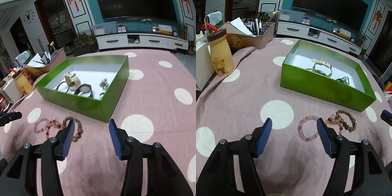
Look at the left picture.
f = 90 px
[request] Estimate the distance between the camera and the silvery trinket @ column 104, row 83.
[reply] about 29.1 cm
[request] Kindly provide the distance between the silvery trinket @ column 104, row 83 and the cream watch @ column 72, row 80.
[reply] about 10.8 cm
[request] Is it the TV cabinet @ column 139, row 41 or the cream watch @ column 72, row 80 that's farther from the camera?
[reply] the TV cabinet
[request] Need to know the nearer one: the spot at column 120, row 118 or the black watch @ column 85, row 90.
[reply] the spot at column 120, row 118
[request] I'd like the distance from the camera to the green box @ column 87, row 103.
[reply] about 18.3 cm
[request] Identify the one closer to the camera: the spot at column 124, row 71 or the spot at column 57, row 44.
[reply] the spot at column 124, row 71
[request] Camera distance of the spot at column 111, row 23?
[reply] about 129.5 cm
